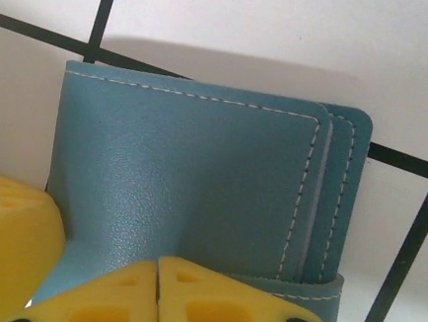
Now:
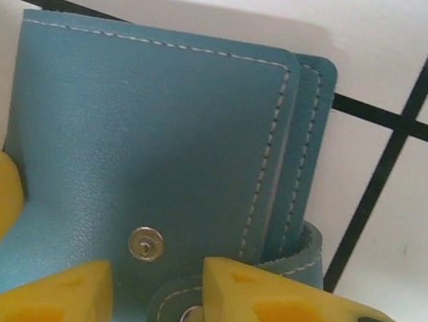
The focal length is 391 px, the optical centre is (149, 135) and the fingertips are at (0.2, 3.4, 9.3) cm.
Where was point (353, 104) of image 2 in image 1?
[391, 154]
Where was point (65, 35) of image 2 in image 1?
[104, 86]
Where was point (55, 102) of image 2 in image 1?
[94, 148]
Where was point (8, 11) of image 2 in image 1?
[52, 60]
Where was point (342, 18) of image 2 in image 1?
[376, 68]
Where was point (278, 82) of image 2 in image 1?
[309, 134]
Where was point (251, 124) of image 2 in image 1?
[283, 174]
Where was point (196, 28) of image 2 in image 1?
[228, 77]
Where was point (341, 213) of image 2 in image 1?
[380, 264]
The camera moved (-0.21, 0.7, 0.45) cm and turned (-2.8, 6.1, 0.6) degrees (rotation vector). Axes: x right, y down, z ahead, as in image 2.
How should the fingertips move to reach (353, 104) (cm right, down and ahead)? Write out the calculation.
In image 1: (391, 154)
Lens distortion: small
With the camera's turn undone = (391, 154) rotated by (2.8, -6.1, -0.6) degrees = (337, 132)
Parallax in y = 132 - 104 = 28 px
Pixels from centre = 132 - 135 = -3 px
Depth = (focal length × move down - pixels from centre × move ahead) / parallax = (391 × 0.7 - (-3) × 0.45) / 28 = (273.7 - (-1.35)) / 28 = 275.05 / 28 = 9.8 cm
Right of the camera = (x - centre x) × depth / focal length = (353 - 149) × 9.8 / 391 = 5.1 cm
Down from the camera = (y - centre y) × depth / focal length = (104 - 135) × 9.8 / 391 = -0.8 cm
Offset = (right, down, depth) - fingertips = (5.1, -0.8, 9.8) - (0.2, 3.4, 9.3) = (4.9, -4.2, 0.5) cm
Between the fingers? no
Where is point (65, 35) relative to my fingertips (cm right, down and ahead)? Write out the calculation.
In image 1: (104, 86)
Lens distortion: small
With the camera's turn undone = (104, 86) rotated by (2.8, -6.1, -0.6) degrees = (60, 66)
Parallax in y = 66 - 35 = 31 px
Pixels from centre = 66 - 135 = -69 px
Depth = (focal length × move down - pixels from centre × move ahead) / parallax = (391 × 0.7 - (-69) × 0.45) / 31 = (273.7 - (-31.05)) / 31 = 304.75 / 31 = 9.8 cm
Right of the camera = (x - centre x) × depth / focal length = (65 - 149) × 9.8 / 391 = -2.1 cm
Down from the camera = (y - centre y) × depth / focal length = (35 - 135) × 9.8 / 391 = -2.5 cm
Offset = (right, down, depth) - fingertips = (-2.1, -2.5, 9.8) - (0.2, 3.4, 9.3) = (-2.3, -5.9, 0.5) cm
Between the fingers? no
